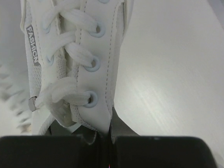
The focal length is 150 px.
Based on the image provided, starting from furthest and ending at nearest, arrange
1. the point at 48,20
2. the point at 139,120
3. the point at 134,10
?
1. the point at 139,120
2. the point at 134,10
3. the point at 48,20

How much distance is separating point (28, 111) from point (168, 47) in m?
0.234

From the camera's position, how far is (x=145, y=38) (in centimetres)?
25.6

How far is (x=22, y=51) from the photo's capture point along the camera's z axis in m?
0.191

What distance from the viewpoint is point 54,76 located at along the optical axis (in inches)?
3.31

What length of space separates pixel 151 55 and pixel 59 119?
0.211 metres

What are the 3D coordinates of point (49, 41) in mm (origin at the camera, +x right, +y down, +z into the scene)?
(-36, -24, 87)

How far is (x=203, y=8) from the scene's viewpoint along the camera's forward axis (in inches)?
9.86

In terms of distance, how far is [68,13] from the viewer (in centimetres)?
8.2

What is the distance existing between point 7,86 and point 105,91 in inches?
5.95

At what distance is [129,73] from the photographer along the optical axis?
26.3 cm

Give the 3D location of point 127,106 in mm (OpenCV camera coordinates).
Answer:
(28, 39, 270)

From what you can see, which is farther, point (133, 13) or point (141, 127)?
point (141, 127)

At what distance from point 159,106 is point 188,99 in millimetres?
51

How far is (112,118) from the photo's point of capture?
0.333ft

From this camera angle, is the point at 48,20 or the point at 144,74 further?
the point at 144,74

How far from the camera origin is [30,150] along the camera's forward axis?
3.1 centimetres
